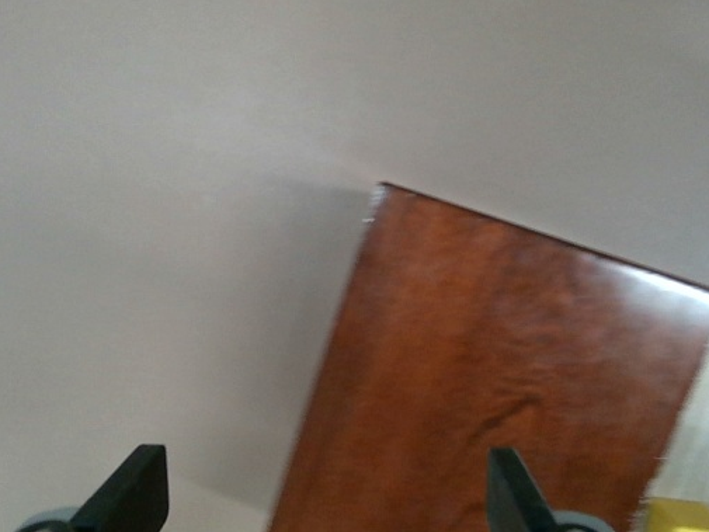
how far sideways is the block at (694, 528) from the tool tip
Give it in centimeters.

right by 27.7 cm

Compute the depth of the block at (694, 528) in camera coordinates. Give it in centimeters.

approx. 43.3 cm

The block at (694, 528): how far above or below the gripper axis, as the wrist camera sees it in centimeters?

down by 16.8 cm

